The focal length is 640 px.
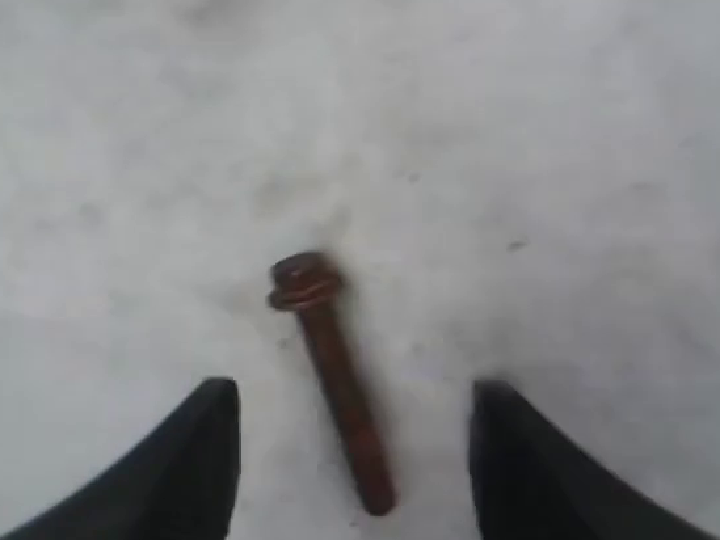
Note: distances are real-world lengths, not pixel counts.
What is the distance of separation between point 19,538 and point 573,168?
0.445 feet

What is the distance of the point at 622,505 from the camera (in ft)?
0.257

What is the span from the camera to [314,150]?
16.2 cm

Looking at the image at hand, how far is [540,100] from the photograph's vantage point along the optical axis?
0.154 meters

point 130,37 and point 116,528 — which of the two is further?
point 130,37

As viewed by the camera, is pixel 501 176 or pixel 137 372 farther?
pixel 137 372

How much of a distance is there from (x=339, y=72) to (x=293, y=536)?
131 mm

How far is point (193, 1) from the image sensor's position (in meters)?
0.156

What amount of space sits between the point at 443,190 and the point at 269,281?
0.170 ft

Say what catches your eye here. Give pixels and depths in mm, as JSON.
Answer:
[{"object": "bolt", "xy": [320, 336], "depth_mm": 163}]

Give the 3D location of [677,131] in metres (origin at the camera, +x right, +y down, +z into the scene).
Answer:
(0.076, -0.033, 0.153)

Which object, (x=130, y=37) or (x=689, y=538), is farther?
(x=130, y=37)

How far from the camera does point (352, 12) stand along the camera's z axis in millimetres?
153

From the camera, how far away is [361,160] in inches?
6.36

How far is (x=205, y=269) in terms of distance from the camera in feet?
0.566

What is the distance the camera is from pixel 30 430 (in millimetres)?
190

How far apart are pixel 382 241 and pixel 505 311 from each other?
0.121ft

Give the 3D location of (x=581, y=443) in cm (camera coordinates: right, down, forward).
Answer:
(5.9, 4.6, 17.5)
